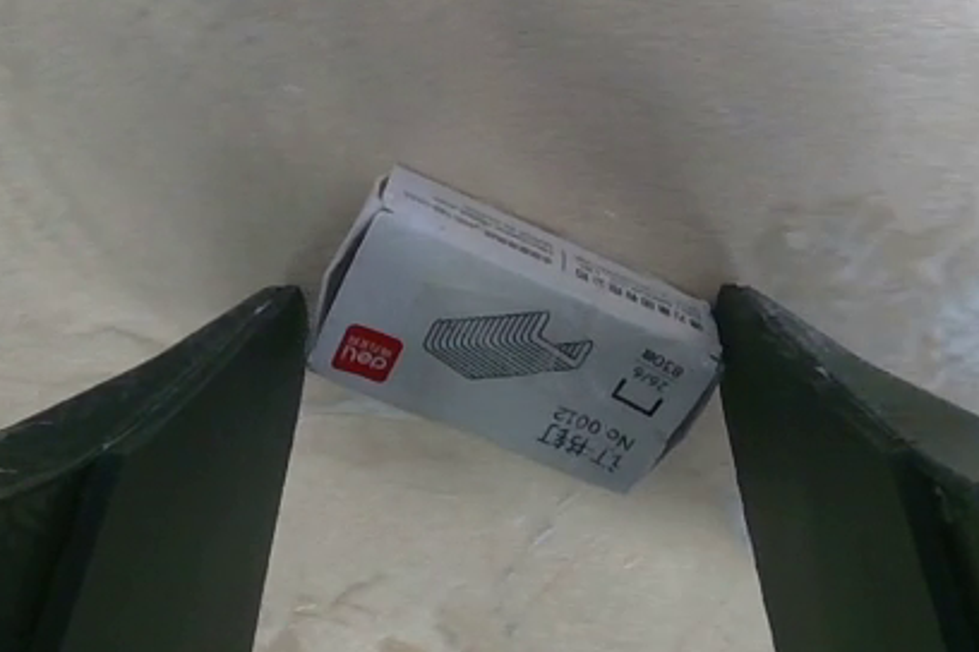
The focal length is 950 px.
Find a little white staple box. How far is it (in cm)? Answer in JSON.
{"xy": [512, 360], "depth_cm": 13.7}
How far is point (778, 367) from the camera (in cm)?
11.6
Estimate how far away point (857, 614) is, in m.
0.089
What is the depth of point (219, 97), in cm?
13.9
